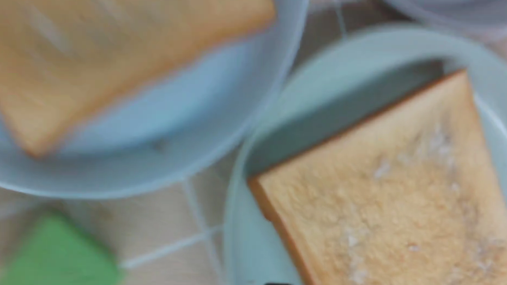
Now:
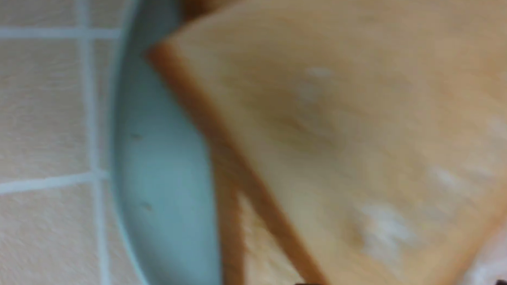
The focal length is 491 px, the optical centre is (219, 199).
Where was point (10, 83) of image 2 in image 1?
[164, 272]
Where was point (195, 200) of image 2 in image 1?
out of view
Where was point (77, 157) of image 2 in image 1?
out of view
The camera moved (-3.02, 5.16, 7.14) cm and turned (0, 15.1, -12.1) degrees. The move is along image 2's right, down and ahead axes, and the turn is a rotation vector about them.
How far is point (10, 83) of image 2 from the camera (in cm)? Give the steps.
In image 1: (164, 272)
Lens distortion: small
Corrected for the turn = (164, 272) rotated by (0, -15.1, 12.1) degrees = (11, 249)
Disparity in y = 249 − 83 = 166 px
Pixels from centre = 249 − 199 = 50 px
Depth = (focal length × move down − pixels from centre × move ahead) ÷ disparity = (491 × 5.16 − 50 × 7.14) ÷ 166 = (2533.56 − 357) ÷ 166 = 2176.56 ÷ 166 = 13.1 cm
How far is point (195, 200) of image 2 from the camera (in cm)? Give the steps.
In image 1: out of view, so can't triangulate
Depth ≈ 16.6 cm
